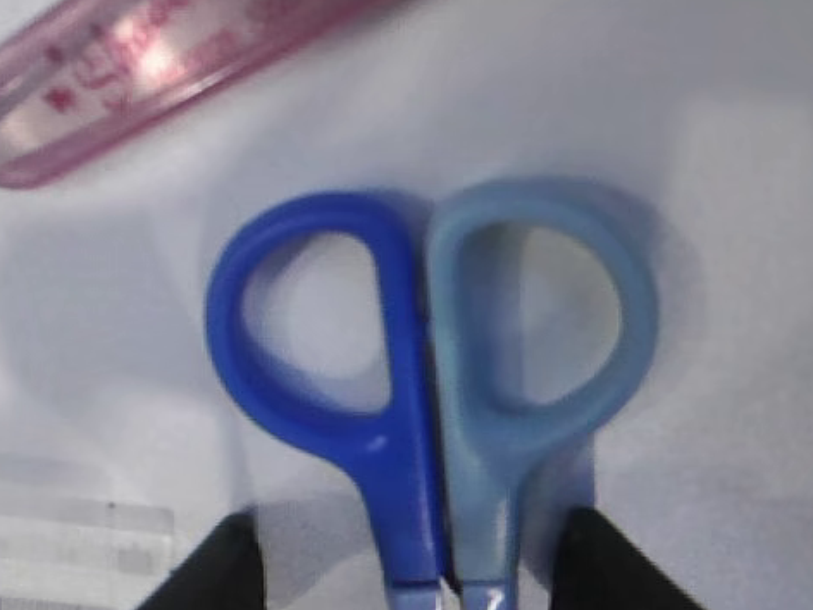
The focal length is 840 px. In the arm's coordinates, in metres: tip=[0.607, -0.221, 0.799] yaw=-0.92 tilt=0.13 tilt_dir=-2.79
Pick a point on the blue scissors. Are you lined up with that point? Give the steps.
Blue scissors: at (434, 426)
Where the gripper would land: (403, 536)
Gap right in the picture ≈ 0.004 m
Gap up in the picture ≈ 0.021 m
Picture right, in the arm's axes = (cos(yaw), sin(yaw)) = (cos(-0.92), sin(-0.92)) = (0.606, -0.796)
Picture up, in the arm's axes = (-sin(yaw), cos(yaw)) = (0.796, 0.606)
Move = gap right · picture right + gap up · picture up = 0.004 · (0.606, -0.796) + 0.021 · (0.796, 0.606) = (0.019, 0.010) m
Goal = tip + move = (0.607, -0.221) + (0.019, 0.010) = (0.626, -0.211) m
Distance to move = √(0.019² + 0.010²) = 0.021 m
Lined up (within 0.02 m)? 0.021 ≥ 0.02, so no
